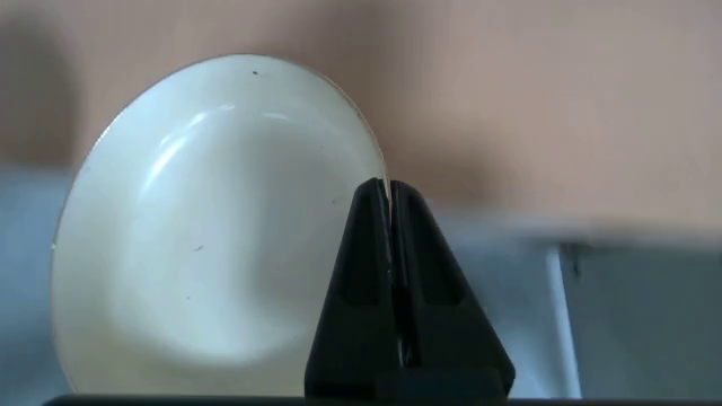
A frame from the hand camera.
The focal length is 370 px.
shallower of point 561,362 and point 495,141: point 495,141
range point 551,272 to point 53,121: 79.3 cm
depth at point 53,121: 27.5 cm
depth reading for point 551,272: 73.8 cm
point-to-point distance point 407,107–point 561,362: 81.8 cm
